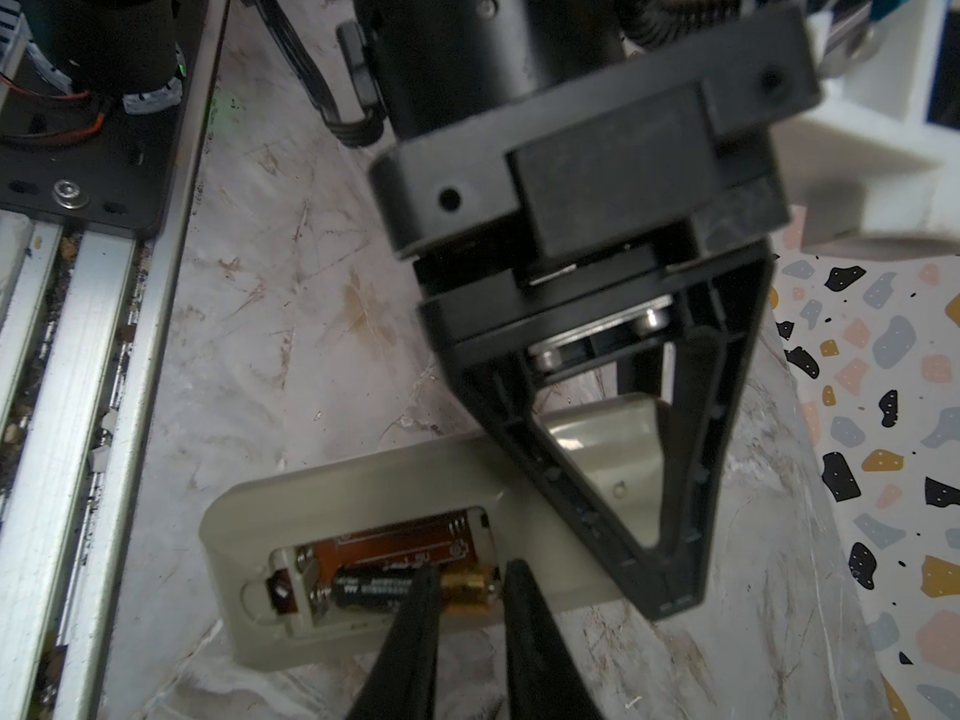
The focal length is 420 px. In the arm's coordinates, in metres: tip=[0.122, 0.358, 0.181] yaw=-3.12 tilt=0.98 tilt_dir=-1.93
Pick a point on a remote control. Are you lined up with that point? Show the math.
Remote control: at (404, 487)
Where the gripper would land if lowered straight down: (450, 580)
Offset right in the picture: about -0.014 m
Offset up in the picture: about 0.020 m
Picture right, in the arm's axes = (cos(yaw), sin(yaw)) = (cos(-3.12), sin(-3.12)) = (-1.000, -0.022)
Picture up, in the arm's axes = (-sin(yaw), cos(yaw)) = (0.022, -1.000)
Move = offset right * picture right + offset up * picture up = -0.014 * (-1.000, -0.022) + 0.020 * (0.022, -1.000) = (0.014, -0.020) m
Goal = tip + move = (0.122, 0.358) + (0.014, -0.020) = (0.136, 0.338) m
Distance to move = sqrt(0.014^2 + (-0.020)^2) = 0.024 m
Lined up (within 0.02 m)? 0.024 >= 0.02, so no
